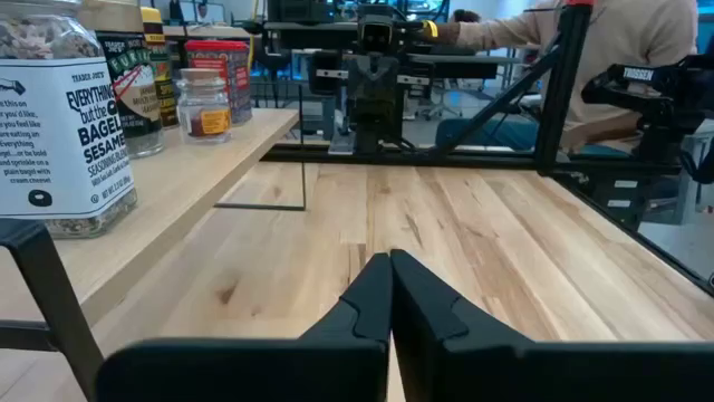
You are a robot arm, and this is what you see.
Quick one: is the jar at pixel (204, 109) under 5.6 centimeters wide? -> Yes
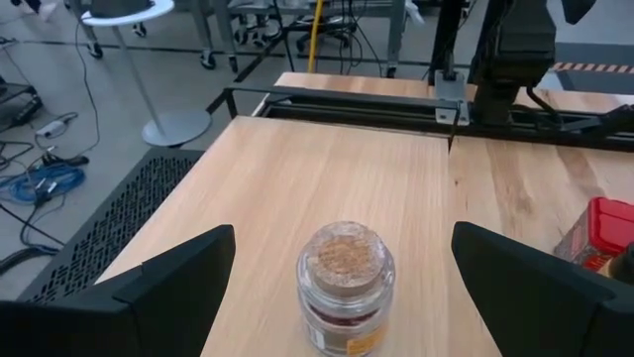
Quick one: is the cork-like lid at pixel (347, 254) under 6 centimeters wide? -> Yes
